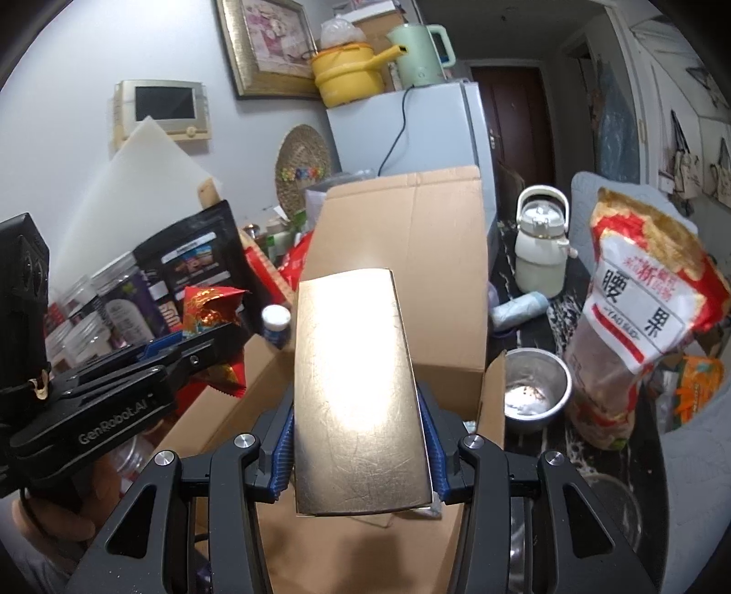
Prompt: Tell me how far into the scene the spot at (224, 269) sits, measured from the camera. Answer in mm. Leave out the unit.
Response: 331

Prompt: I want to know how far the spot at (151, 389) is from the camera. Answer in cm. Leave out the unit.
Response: 8.1

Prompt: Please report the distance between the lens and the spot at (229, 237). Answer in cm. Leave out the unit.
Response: 32.1

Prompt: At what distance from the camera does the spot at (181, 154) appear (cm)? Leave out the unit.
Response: 40.9

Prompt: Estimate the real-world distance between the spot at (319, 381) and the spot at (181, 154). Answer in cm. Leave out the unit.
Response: 56.9

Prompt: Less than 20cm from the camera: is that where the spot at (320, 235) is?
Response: No.

